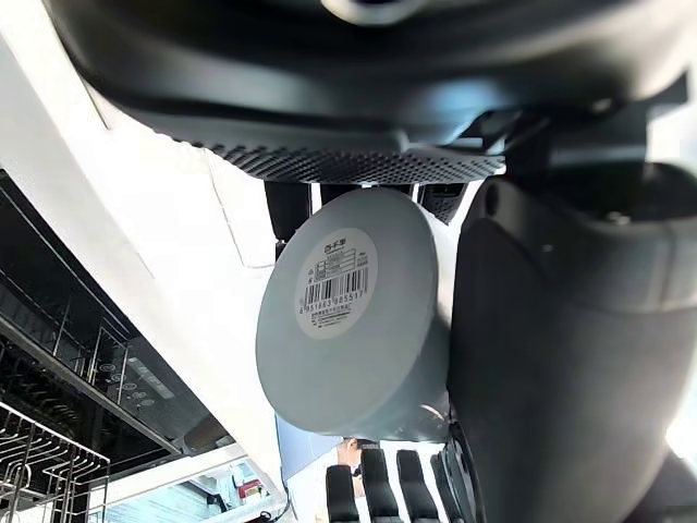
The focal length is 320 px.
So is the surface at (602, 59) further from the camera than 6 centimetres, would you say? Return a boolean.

false

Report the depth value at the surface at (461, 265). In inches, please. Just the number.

2.5

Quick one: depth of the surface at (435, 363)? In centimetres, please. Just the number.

7.0

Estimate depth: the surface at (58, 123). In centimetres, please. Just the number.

18.3

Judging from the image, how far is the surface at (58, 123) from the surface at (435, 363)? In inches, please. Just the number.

9.7

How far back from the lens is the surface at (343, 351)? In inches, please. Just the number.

3.2

